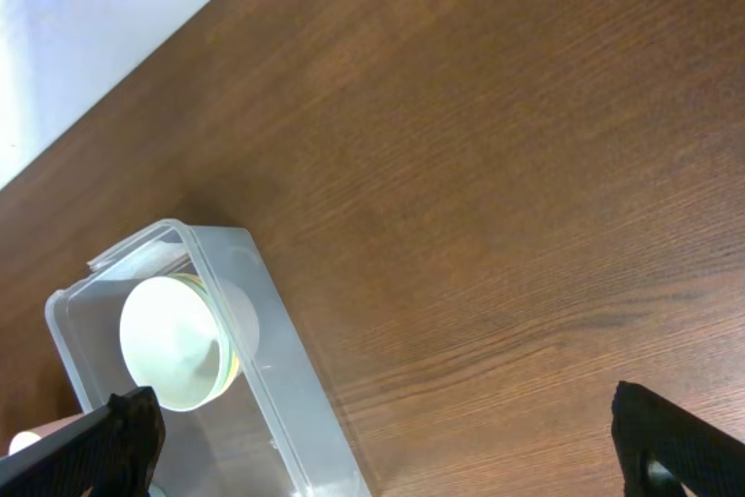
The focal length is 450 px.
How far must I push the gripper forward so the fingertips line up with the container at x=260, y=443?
25.9 centimetres

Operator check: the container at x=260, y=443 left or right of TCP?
left

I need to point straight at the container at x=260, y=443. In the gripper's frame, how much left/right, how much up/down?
12.1 centimetres left and 30.2 centimetres down

